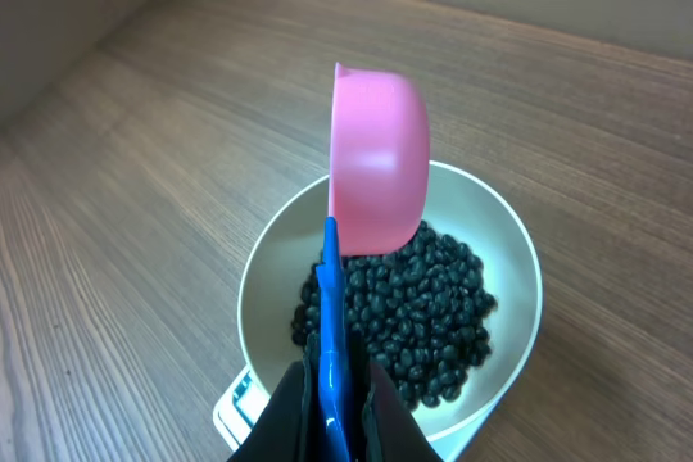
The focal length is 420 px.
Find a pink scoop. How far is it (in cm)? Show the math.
Position in the image: (379, 139)
Edge pixels: (331, 159), (427, 162)
Size in pixels = √((427 - 331)² + (162 - 159)²) = 96 px
Physical size ≈ 3.3 cm
Depth = focal length × physical size / size in pixels = 420 × 3.3 / 96 = 14.4 cm
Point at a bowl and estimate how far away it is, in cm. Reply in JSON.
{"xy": [467, 212], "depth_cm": 25.6}
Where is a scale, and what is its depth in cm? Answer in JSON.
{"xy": [243, 402], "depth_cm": 30.8}
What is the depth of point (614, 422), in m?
0.247
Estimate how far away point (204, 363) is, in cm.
35.5
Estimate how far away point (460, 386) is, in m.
0.242
